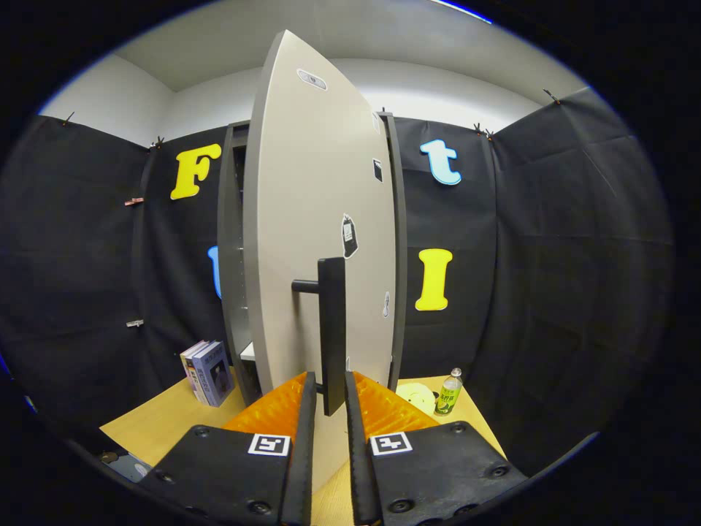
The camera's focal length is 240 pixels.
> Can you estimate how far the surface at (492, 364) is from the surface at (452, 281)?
Around 19.6 inches.
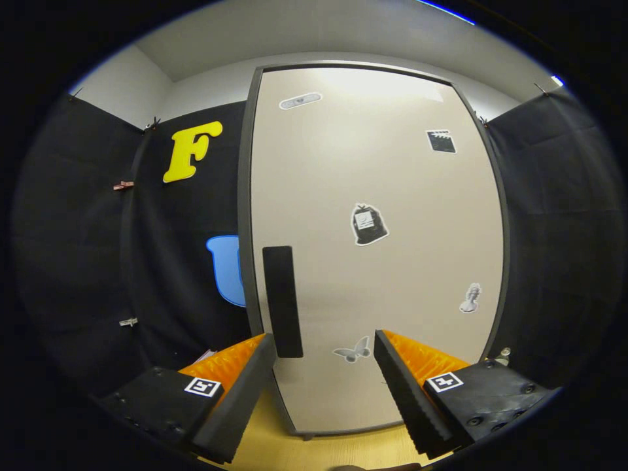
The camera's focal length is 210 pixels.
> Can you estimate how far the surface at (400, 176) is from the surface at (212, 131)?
Around 31.6 inches.
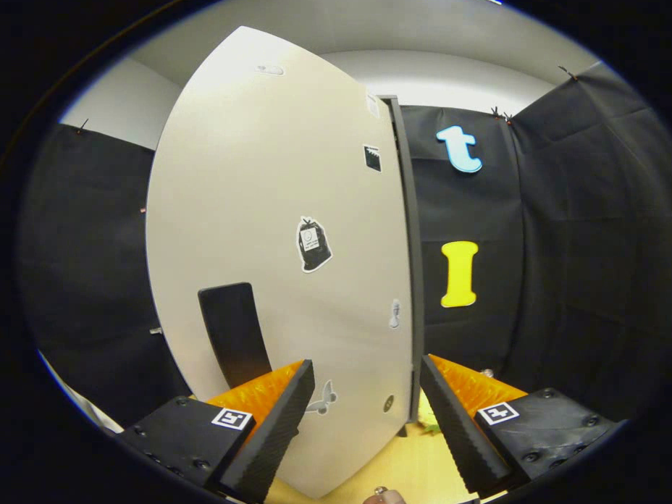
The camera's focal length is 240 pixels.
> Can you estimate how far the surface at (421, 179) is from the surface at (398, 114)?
Around 21.2 inches.
